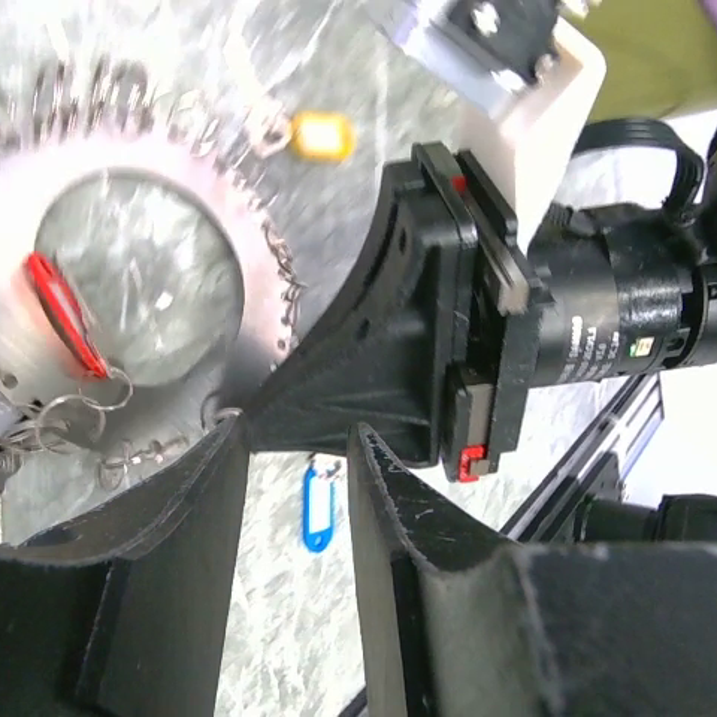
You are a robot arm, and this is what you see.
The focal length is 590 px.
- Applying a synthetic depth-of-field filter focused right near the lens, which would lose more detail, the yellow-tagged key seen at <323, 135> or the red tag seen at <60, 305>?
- The yellow-tagged key.
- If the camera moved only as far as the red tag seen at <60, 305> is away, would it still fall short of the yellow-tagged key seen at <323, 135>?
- Yes.
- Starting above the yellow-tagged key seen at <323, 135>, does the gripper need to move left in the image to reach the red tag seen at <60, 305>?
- Yes.
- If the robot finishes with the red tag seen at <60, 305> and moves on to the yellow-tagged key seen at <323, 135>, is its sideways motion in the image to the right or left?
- Right.
